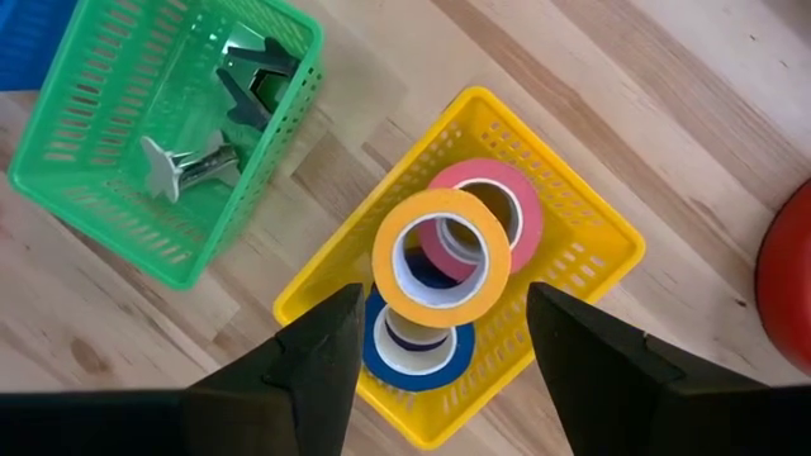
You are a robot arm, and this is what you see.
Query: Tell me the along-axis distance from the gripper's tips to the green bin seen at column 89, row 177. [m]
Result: 0.141
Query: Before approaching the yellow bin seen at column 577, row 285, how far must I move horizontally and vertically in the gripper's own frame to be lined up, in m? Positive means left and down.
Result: -0.072, 0.044
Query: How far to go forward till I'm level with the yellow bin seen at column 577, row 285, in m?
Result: 0.089
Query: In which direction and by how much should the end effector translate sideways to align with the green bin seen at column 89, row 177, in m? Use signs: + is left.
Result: 0.204
